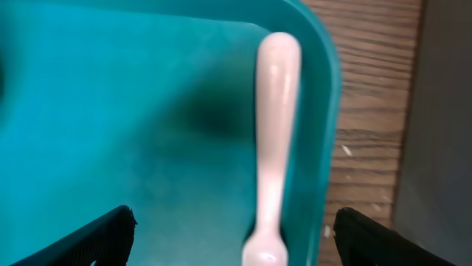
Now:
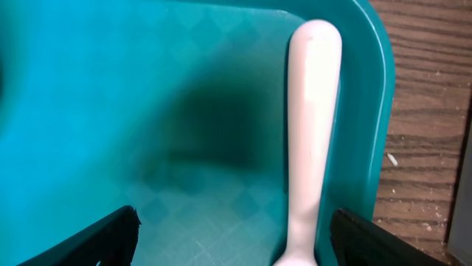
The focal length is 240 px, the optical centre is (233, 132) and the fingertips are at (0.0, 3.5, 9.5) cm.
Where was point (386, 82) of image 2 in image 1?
[334, 84]
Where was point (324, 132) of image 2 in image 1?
[285, 128]
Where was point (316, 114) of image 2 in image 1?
[279, 113]
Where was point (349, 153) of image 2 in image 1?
[307, 145]
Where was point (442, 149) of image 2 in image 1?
[386, 141]
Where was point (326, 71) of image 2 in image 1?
[287, 75]
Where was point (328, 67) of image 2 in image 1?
[289, 72]
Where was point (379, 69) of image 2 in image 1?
[329, 73]
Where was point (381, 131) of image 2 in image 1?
[331, 126]
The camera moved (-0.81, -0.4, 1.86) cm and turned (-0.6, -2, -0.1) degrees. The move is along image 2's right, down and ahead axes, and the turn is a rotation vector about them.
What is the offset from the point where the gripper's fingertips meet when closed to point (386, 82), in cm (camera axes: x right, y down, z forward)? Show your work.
Same point in image 1: (334, 84)
Lens distortion: small
Without the rotation = (334, 84) rotated by (0.6, 2, 0.1) degrees = (344, 81)
Disparity in x = 344 - 386 = -42 px
Pixels from centre = 344 - 233 = 111 px
Depth = (focal length × move right - pixels from centre × move ahead) / disparity = (240 × (-0.81) - 111 × 1.86) / (-42) = (-194.4 - 206.46) / (-42) = -400.86 / (-42) = 9.5 cm
Right of the camera = (x - centre x) × depth / focal length = (386 - 233) × 9.5 / 240 = 6.1 cm
Down from the camera = (y - centre y) × depth / focal length = (82 - 132) × 9.5 / 240 = -2.0 cm
From the fingertips = (right, down, depth) - fingertips = (6.1, -2.0, 9.5) - (0.0, 3.5, 9.5) = (6.1, -5.5, 0.0) cm
Is that point where the fingertips would close? no
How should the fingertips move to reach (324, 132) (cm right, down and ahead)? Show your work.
Same point in image 1: (285, 128)
Lens distortion: small
Without the rotation = (285, 128) rotated by (0.6, 2, 0.1) degrees = (294, 126)
Disparity in x = 294 - 324 = -30 px
Pixels from centre = 294 - 233 = 61 px
Depth = (focal length × move right - pixels from centre × move ahead) / disparity = (240 × (-0.81) - 61 × 1.86) / (-30) = (-194.4 - 113.46) / (-30) = -307.86 / (-30) = 10.3 cm
Right of the camera = (x - centre x) × depth / focal length = (324 - 233) × 10.3 / 240 = 3.9 cm
Down from the camera = (y - centre y) × depth / focal length = (132 - 132) × 10.3 / 240 = 0.0 cm
From the fingertips = (right, down, depth) - fingertips = (3.9, 0.0, 10.3) - (0.0, 3.5, 9.5) = (3.9, -3.5, 0.8) cm
Is that point where the fingertips would close? no
